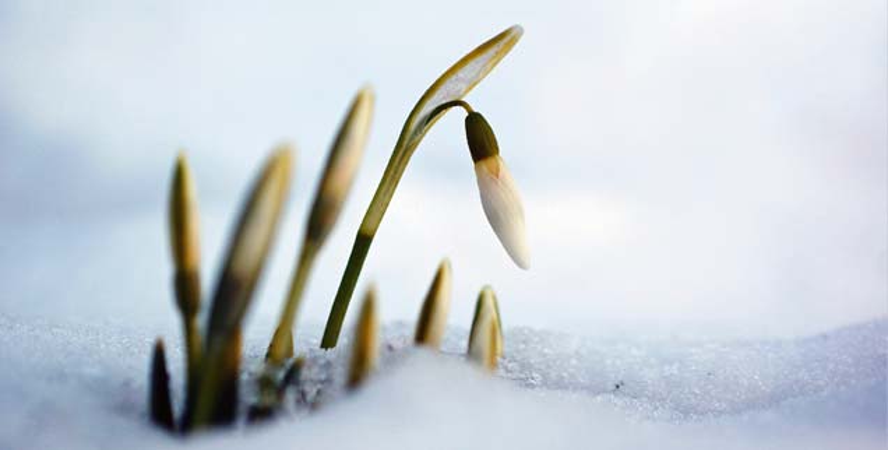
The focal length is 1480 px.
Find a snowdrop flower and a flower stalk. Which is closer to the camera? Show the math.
Snowdrop flower: pixel (497, 189), depth ≈ 29.1 cm
Flower stalk: pixel (324, 213), depth ≈ 24.7 cm
Depths: 24.7 < 29.1
Answer: flower stalk
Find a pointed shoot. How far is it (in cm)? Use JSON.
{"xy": [240, 287], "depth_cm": 23.7}
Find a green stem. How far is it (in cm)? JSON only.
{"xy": [377, 217], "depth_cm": 30.1}
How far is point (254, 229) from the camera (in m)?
0.235
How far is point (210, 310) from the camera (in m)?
0.239
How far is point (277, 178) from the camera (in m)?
0.235
